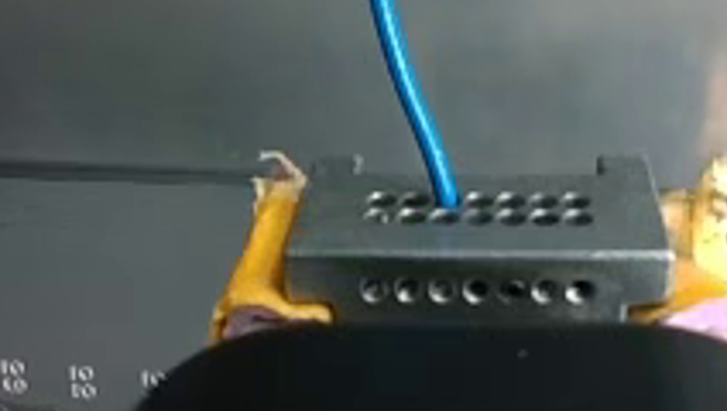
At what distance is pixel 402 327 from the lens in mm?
88

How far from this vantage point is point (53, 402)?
11.00 inches

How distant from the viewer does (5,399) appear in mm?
284

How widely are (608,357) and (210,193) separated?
176 millimetres

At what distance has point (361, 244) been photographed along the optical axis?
0.381 ft

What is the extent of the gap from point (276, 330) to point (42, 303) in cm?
19.9

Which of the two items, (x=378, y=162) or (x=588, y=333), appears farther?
(x=378, y=162)

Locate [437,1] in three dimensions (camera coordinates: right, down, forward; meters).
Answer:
(0.016, -0.044, 0.219)

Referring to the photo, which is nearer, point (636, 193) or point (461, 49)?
point (636, 193)

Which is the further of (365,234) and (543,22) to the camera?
(543,22)

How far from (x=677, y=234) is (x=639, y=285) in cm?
1.5

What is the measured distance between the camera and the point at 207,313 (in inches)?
10.13

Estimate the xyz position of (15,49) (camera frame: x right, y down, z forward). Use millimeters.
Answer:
(-82, -37, 255)

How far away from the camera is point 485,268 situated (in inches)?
4.48

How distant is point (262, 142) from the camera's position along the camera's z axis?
241 millimetres

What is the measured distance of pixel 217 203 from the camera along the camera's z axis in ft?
0.817
